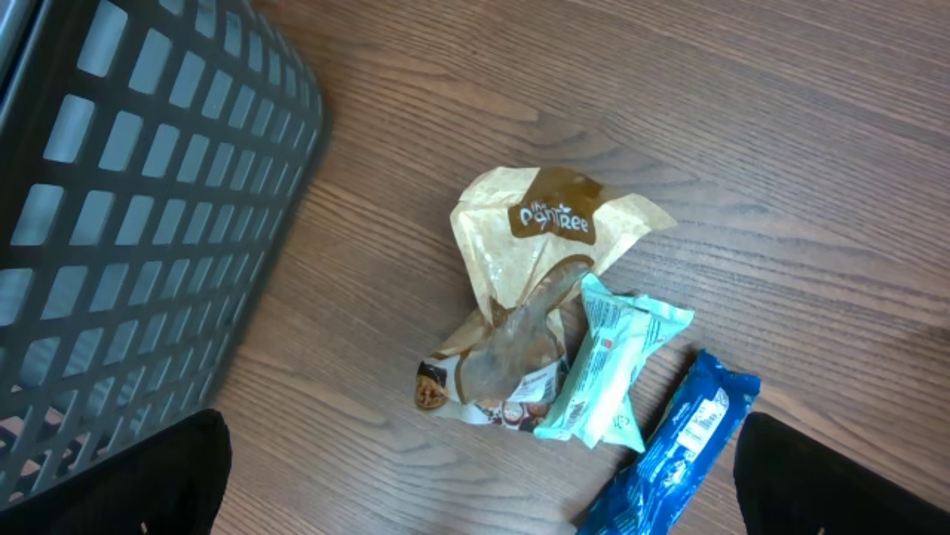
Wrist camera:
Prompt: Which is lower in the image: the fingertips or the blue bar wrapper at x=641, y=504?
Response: The blue bar wrapper at x=641, y=504.

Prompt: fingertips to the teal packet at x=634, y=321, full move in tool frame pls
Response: 10.9 cm right, 10.7 cm down, 21.4 cm forward.

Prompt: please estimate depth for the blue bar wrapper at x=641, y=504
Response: 33.9 cm.

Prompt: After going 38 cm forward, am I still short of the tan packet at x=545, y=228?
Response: No.

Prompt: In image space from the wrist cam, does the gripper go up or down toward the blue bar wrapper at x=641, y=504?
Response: Down.

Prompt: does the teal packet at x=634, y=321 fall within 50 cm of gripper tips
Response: Yes.

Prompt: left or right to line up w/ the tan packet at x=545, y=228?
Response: Right.

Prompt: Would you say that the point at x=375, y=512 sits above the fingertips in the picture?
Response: No.

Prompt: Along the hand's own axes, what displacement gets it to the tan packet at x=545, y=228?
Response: 4.4 cm right, 4.1 cm down, 22.2 cm forward.

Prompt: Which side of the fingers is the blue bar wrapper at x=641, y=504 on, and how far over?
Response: 11.7 cm right.

